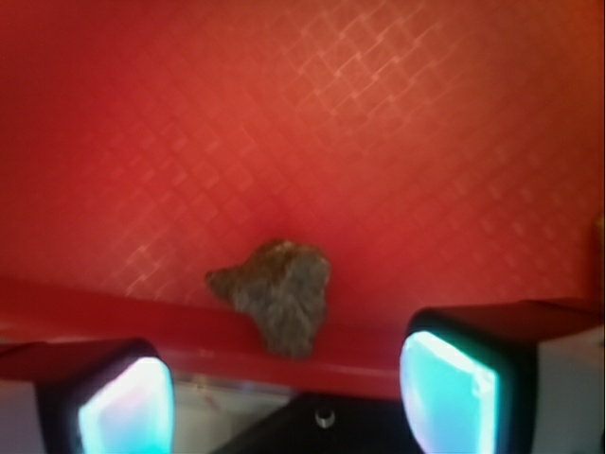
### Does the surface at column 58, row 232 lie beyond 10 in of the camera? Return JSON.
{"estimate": false}

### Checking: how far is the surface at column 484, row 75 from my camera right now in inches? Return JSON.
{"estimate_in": 3.7}

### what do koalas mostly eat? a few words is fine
eucalyptus leaves

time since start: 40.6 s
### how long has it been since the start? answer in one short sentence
it's been 40.6 seconds since the start.

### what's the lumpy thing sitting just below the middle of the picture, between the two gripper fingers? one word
rock

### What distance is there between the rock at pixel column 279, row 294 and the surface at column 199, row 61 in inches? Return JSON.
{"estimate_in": 3.1}

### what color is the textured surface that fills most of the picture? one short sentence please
the textured surface is red.

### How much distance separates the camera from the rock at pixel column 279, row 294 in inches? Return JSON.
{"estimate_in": 3.4}

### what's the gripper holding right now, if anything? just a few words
nothing at the moment

